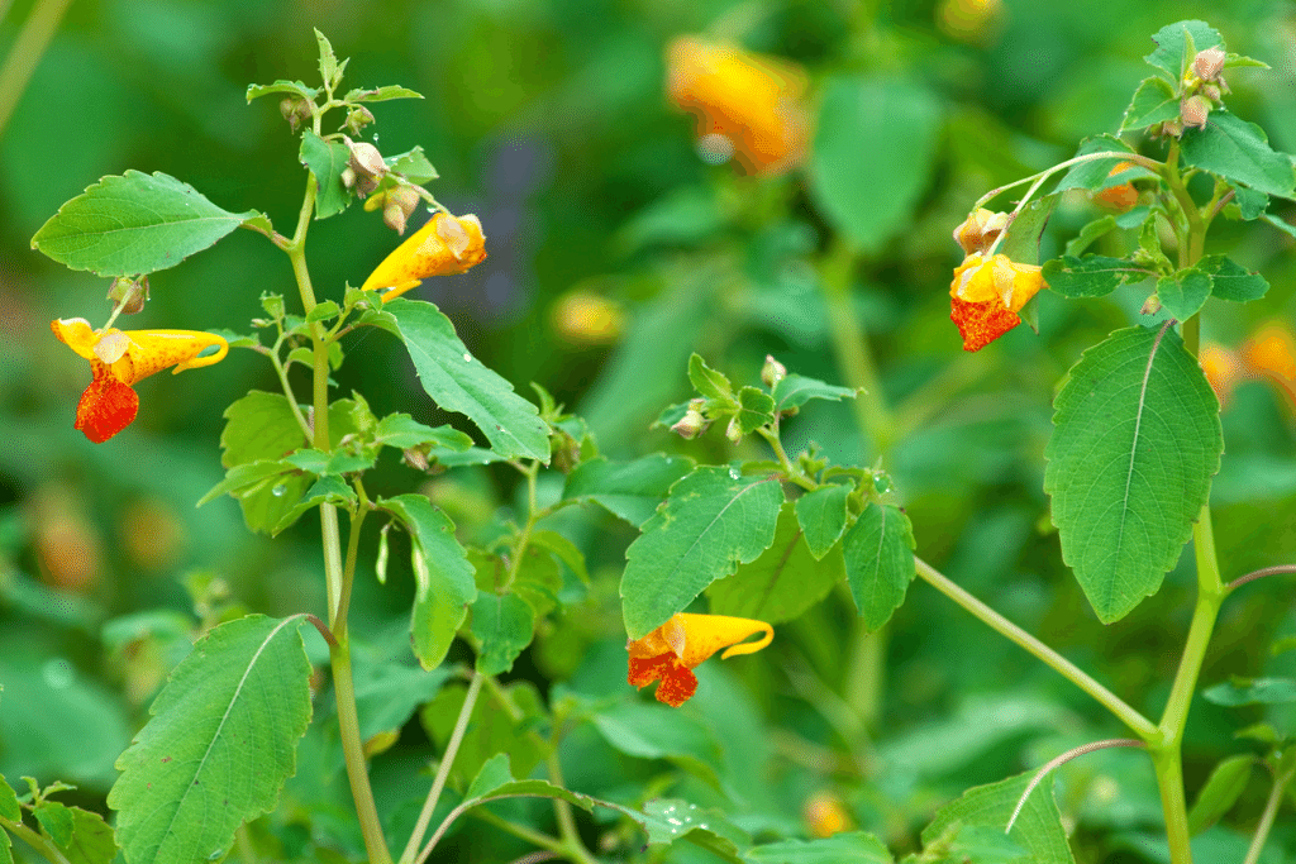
From where the picture was taken, the curved flower tube at <127, 368> is about 0.29 metres away.
The real-world distance between the plant branch at <1040, 653> and the curved flower tube at <127, 368> is approximately 0.15 metres.
From the viewpoint of this photo, the green leaf at <1130, 464> is 0.29 metres away.
A straight line from the spot at pixel <272, 650> to the green leaf at <1130, 464> would be 0.14 metres long.
The plant branch at <1040, 653> lies at roughly 0.30 metres from the camera.
Measured point to point, the spot at pixel <203, 702> and the spot at pixel <724, 639> are 0.08 metres apart.
